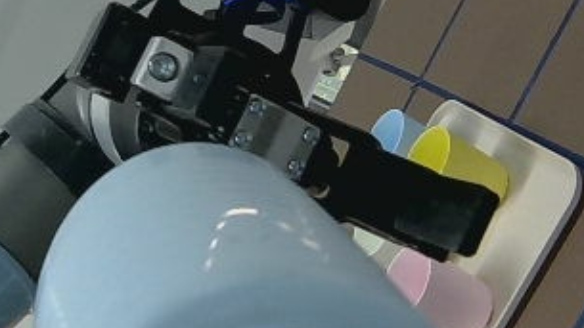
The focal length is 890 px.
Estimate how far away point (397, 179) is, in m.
0.316
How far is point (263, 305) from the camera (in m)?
0.120
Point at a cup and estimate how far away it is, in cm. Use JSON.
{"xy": [454, 298], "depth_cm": 83.4}
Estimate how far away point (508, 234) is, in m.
0.877
